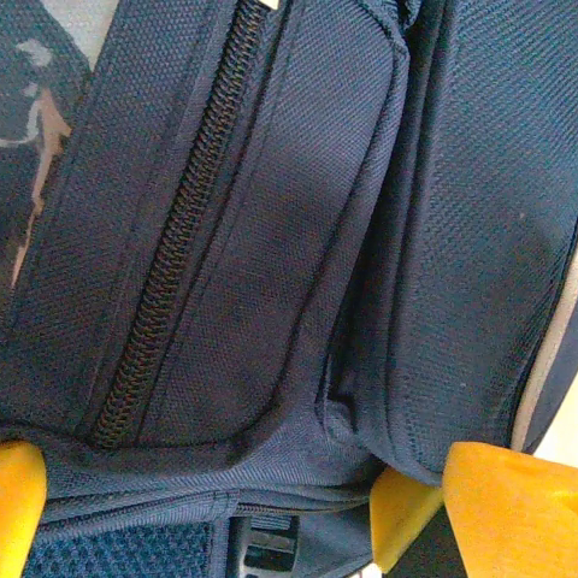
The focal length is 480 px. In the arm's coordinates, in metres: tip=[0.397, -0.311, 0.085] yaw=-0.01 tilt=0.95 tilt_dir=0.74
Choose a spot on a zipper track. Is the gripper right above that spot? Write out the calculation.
Zipper track: at (114, 426)
Where the gripper would land: (191, 453)
Offset right in the image ≈ -0.017 m
Offset up in the image ≈ 0.007 m
Image right, in the arm's axes = (cos(yaw), sin(yaw)) = (cos(-0.01), sin(-0.01)) = (1.000, -0.010)
Image up, in the arm's axes = (-sin(yaw), cos(yaw)) = (0.010, 1.000)
Move = offset right × image right + offset up × image up = -0.017 × (1.000, -0.010) + 0.007 × (0.010, 1.000) = (-0.017, 0.007) m
New position = tip + move = (0.397, -0.311) + (-0.017, 0.007) = (0.380, -0.304) m
Distance to move = √((-0.017)² + 0.007²) = 0.018 m
Lined up (within 0.02 m)? 0.018 < 0.02, so yes
